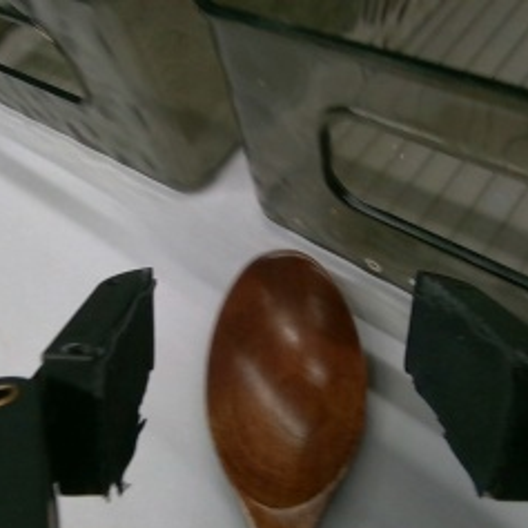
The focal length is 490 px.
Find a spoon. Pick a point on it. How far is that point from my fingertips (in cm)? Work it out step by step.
Where the fingertips would meet: at (271, 295), depth ≈ 11.2 cm
Spoon: at (288, 384), depth ≈ 12.3 cm
Forward = object depth − fingertip depth = 12.3 − 11.2 = 1.1 cm
Right of the fingertips ≈ 0.5 cm
Down from the fingertips ≈ 2.3 cm
Straight-line distance = √(forward² + right² + down²) = √(1.1² + 0.5² + 2.3²) = 2.6 cm
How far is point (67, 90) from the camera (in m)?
0.184
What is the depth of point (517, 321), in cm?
7.3
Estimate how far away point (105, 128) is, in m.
0.173
